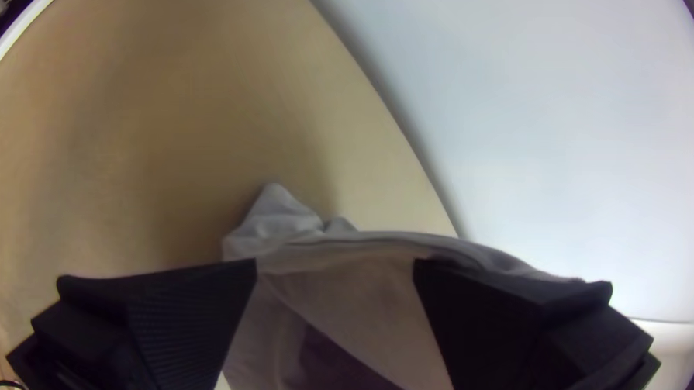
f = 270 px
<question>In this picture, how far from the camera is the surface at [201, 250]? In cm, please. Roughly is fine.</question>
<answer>24 cm</answer>
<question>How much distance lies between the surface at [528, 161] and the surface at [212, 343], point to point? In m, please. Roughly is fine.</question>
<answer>0.58 m</answer>
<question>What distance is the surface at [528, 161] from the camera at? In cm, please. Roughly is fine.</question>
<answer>45 cm</answer>
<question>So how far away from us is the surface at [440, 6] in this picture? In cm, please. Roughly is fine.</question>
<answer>32 cm</answer>
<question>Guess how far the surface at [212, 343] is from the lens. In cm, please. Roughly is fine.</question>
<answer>7 cm</answer>
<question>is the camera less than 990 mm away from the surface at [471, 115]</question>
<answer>yes</answer>
